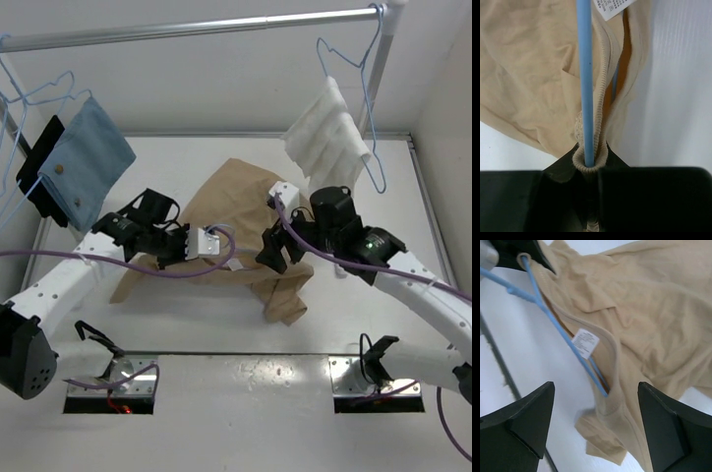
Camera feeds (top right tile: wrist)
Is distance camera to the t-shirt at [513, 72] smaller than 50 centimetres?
Yes
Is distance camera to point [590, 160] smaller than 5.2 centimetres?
No
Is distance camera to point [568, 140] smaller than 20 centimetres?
No
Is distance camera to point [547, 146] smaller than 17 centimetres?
No
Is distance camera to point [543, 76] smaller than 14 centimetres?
No
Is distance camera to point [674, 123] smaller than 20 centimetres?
No
